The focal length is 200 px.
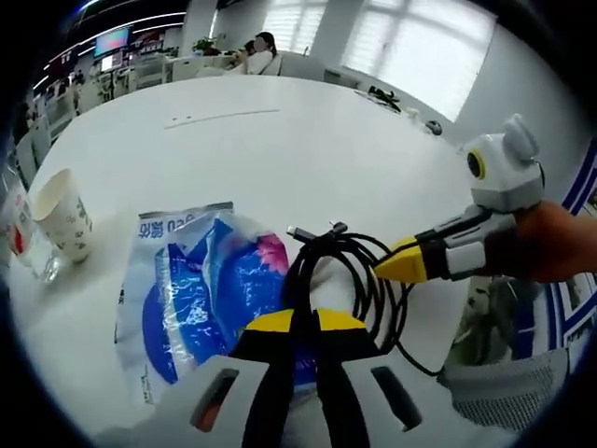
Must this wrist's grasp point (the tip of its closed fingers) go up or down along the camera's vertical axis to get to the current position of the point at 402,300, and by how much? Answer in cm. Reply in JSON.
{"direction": "down", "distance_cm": 3.3}

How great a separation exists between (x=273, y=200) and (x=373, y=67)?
2.742 m

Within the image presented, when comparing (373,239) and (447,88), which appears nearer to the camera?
(373,239)

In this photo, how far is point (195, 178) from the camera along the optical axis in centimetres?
22.3

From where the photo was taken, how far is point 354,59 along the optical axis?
1.979 m

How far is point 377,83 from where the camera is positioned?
1.949 metres

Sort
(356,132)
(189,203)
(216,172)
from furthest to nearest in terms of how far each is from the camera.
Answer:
(356,132)
(216,172)
(189,203)

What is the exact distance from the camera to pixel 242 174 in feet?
0.824

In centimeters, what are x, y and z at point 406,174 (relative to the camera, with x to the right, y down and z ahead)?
(23.4, -11.2, 40.4)

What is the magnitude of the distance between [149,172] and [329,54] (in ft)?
10.544

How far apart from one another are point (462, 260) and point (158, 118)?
1.870 ft

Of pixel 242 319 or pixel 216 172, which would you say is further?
pixel 216 172

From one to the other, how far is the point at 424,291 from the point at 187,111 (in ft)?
1.899

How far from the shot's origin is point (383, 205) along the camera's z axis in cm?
29.0

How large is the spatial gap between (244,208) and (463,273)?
0.728 feet

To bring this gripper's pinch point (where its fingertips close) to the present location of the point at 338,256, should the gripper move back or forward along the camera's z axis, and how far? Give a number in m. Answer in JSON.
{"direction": "forward", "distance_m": 0.053}

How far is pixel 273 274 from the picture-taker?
153mm

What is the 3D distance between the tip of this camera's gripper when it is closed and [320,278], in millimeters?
61

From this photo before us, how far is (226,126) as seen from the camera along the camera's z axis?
1.092ft

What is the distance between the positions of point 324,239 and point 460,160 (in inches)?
50.10

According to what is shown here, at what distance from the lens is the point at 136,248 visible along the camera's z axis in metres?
0.129

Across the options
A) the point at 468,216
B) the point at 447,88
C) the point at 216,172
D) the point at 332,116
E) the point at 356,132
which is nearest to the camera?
the point at 468,216

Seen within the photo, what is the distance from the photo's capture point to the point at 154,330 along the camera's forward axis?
0.098 meters

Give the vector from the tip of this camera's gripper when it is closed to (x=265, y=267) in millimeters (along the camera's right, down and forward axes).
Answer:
(-29, -15, 30)

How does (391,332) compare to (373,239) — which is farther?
(373,239)

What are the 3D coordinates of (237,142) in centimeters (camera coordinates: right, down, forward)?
(-11.4, -13.6, 30.1)

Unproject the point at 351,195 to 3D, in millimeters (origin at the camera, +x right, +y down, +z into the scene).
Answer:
(68, -40, 282)
